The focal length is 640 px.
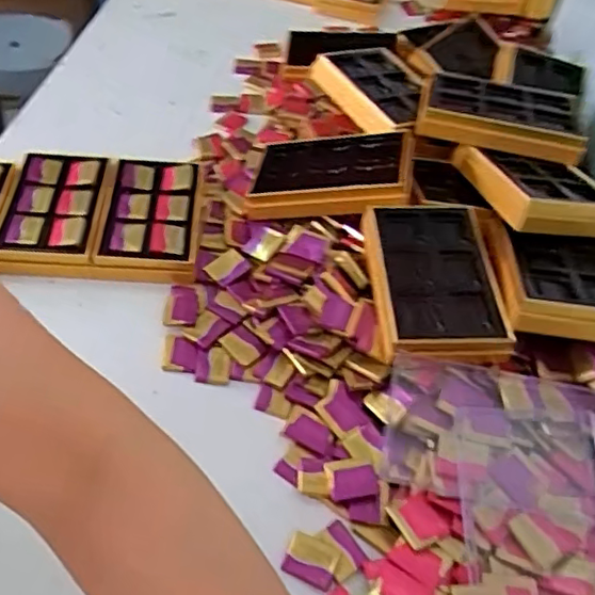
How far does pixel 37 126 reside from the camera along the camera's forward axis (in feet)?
2.949

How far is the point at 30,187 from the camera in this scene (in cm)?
68.7

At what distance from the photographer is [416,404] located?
56.3 cm

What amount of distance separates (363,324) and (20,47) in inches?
57.71

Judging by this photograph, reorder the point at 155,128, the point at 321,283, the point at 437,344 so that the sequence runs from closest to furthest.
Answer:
the point at 437,344 < the point at 321,283 < the point at 155,128

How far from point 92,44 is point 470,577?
0.950 metres

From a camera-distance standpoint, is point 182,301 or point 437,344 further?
point 182,301

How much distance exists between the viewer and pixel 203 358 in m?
0.608

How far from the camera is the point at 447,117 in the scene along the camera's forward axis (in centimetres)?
72.1

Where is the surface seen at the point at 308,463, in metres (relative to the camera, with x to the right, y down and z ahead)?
(0.008, 0.141, 0.540)

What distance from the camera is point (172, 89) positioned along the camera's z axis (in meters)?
0.917

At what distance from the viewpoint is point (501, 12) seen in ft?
3.661

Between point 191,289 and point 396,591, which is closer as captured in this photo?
point 396,591

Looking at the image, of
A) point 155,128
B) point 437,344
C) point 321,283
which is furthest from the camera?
point 155,128

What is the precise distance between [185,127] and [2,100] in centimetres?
99.1

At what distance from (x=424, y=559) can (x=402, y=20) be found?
902 millimetres

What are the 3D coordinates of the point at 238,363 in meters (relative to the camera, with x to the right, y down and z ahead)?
(-0.058, 0.063, 0.607)

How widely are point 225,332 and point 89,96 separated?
47.7 centimetres

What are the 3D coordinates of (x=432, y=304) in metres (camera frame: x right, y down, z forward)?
(0.118, 0.006, 0.580)

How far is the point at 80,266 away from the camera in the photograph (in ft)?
2.128

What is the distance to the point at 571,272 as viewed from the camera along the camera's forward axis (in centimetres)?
59.5

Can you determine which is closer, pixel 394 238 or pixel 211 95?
pixel 394 238

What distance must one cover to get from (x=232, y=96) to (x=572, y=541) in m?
0.715
